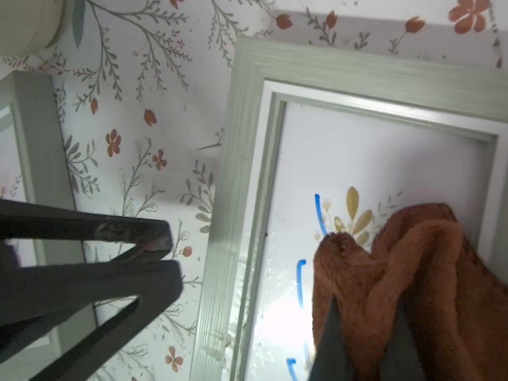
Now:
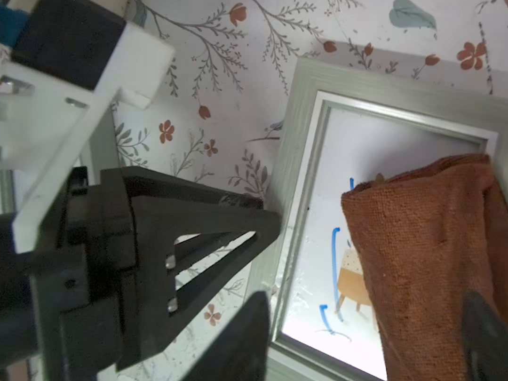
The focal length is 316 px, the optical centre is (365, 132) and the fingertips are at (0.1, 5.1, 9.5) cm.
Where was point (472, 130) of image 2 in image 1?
[475, 123]
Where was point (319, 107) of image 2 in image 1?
[268, 103]
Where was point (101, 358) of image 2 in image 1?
out of view
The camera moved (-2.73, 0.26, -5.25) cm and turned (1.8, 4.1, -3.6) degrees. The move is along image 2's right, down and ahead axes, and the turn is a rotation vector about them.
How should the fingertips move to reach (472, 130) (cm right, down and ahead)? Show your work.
Same point in image 1: (475, 123)
Lens distortion: small
Corrected for the turn = (475, 123) rotated by (-1.8, -4.1, 3.6) degrees = (450, 139)
Parallax in x = 450 - 472 = -22 px
Pixels from centre = 450 - 365 = 85 px
Depth = (focal length * move right - pixels from centre * move ahead) / parallax = (316 * (-2.73) - 85 * (-5.25)) / (-22) = (-862.68 - (-446.25)) / (-22) = -416.43 / (-22) = 18.9 cm
Right of the camera = (x - centre x) * depth / focal length = (472 - 365) * 18.9 / 316 = 6.4 cm
Down from the camera = (y - centre y) * depth / focal length = (130 - 132) * 18.9 / 316 = -0.1 cm
From the fingertips = (right, down, depth) - fingertips = (6.4, -0.1, 18.9) - (0.1, 5.1, 9.5) = (6.3, -5.2, 9.4) cm
Between the fingers? no
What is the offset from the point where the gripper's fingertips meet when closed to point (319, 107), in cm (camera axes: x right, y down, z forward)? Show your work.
Same point in image 1: (268, 103)
Lens distortion: small
Corrected for the turn = (268, 103) rotated by (-1.8, -4.1, 3.6) degrees = (245, 106)
Parallax in x = 245 - 319 = -74 px
Pixels from centre = 245 - 365 = -120 px
Depth = (focal length * move right - pixels from centre * move ahead) / parallax = (316 * (-2.73) - (-120) * (-5.25)) / (-74) = (-862.68 - 630) / (-74) = -1492.68 / (-74) = 20.2 cm
Right of the camera = (x - centre x) * depth / focal length = (319 - 365) * 20.2 / 316 = -2.9 cm
Down from the camera = (y - centre y) * depth / focal length = (107 - 132) * 20.2 / 316 = -1.6 cm
From the fingertips = (right, down, depth) - fingertips = (-2.9, -1.6, 20.2) - (0.1, 5.1, 9.5) = (-3.0, -6.7, 10.7) cm
Between the fingers? no
